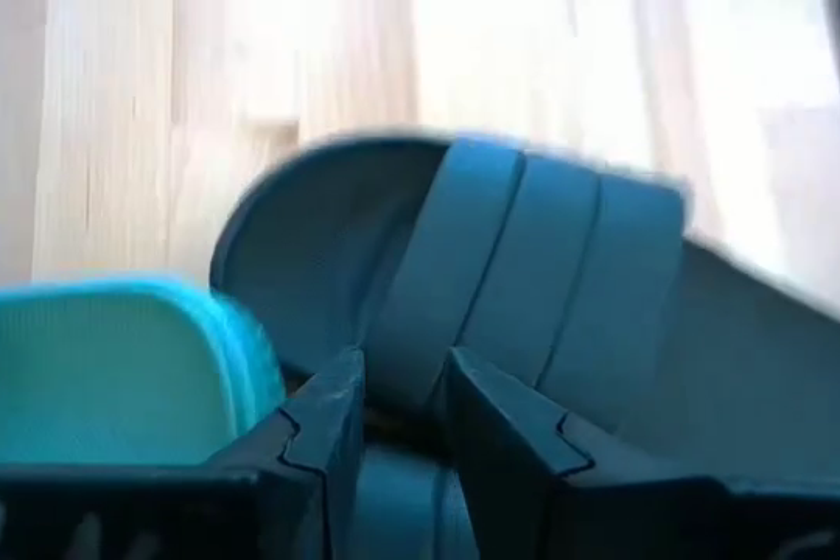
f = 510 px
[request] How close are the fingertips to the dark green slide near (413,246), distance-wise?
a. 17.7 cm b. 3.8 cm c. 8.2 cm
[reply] b. 3.8 cm
